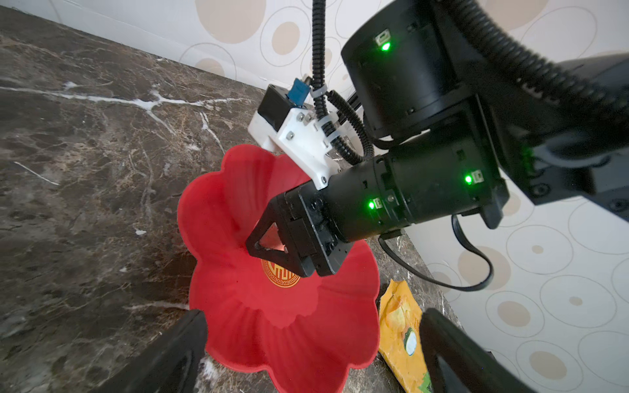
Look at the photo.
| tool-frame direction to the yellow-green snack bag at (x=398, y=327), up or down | down |
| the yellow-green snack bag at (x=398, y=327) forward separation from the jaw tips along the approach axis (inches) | 5.8 |
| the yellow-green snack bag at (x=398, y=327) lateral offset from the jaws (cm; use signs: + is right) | 12.9 |
